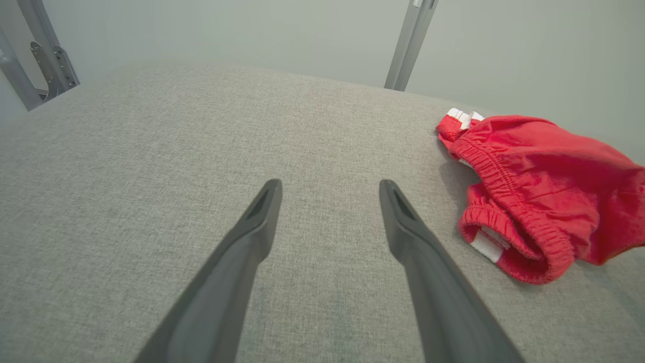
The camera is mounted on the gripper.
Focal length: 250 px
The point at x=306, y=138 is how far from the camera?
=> 25.2 cm
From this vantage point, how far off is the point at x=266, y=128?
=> 25.6 cm
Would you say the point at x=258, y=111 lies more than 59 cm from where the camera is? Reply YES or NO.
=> NO
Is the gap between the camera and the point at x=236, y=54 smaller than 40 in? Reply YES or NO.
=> YES
